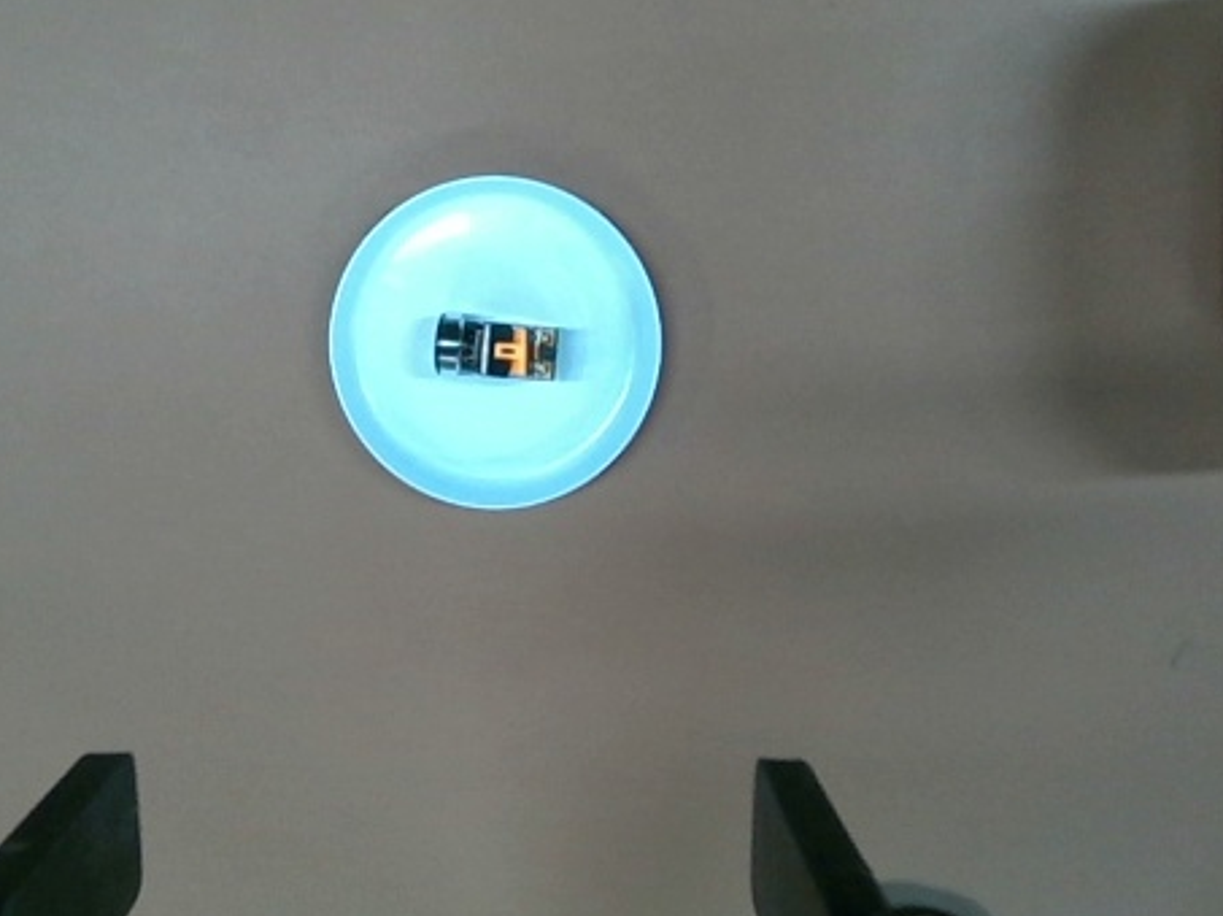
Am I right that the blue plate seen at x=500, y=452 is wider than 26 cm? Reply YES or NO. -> NO
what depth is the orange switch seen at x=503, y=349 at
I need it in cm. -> 56.5
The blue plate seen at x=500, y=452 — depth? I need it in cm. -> 60.9
